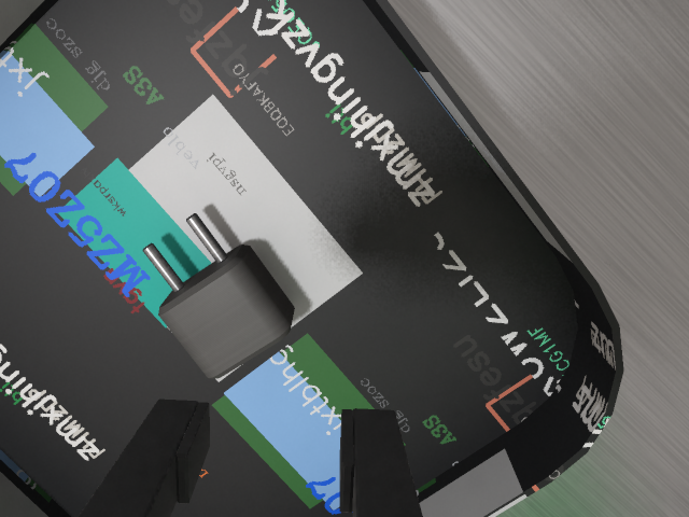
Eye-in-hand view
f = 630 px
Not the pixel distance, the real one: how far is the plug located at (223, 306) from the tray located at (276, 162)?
About 5.3 cm.
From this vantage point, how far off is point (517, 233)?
About 22.7 cm.
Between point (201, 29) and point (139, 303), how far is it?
About 10.1 cm.
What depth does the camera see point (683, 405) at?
About 25.0 cm.
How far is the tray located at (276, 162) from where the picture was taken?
About 21.9 cm.
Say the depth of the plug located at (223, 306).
About 20.7 cm.
